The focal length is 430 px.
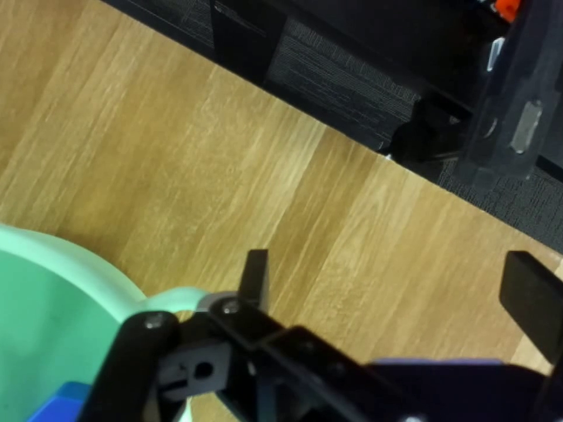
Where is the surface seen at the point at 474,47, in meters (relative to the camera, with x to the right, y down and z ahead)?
(0.089, -0.075, 0.193)

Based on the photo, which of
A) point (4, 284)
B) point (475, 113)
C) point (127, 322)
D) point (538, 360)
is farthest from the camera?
point (538, 360)

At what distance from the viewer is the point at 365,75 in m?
0.953

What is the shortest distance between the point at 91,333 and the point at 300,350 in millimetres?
137

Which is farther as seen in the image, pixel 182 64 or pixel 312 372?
pixel 182 64

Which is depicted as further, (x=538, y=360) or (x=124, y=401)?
(x=538, y=360)

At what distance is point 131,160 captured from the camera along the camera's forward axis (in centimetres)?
19.1

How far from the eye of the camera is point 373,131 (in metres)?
0.973

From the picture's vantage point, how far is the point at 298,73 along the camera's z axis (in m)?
0.938

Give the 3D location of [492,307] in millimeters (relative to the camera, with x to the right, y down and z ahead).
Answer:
(106, 49, 210)

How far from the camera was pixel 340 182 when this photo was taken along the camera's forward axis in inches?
7.84

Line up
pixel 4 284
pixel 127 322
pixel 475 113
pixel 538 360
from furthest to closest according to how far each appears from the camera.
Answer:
pixel 538 360
pixel 4 284
pixel 475 113
pixel 127 322

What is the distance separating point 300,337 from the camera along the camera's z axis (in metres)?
0.096

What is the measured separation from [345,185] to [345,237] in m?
0.025

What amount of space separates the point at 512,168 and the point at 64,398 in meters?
0.204

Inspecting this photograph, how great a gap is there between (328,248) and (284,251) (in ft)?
0.069

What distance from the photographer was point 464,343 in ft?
0.689

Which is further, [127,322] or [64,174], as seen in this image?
[64,174]

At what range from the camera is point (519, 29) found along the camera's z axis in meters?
0.156

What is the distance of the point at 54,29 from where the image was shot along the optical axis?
0.185 meters

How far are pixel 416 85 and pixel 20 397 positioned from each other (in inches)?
8.88

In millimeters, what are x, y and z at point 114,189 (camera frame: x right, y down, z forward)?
(-72, -9, 191)

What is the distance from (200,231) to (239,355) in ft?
0.318
